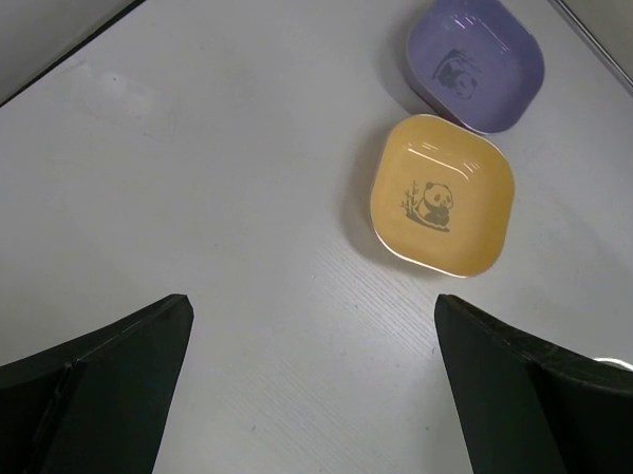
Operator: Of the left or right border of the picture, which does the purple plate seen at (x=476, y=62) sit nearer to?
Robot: Right
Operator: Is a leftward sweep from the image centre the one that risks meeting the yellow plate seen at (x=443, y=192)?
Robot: No
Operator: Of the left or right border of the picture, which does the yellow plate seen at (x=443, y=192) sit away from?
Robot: Left
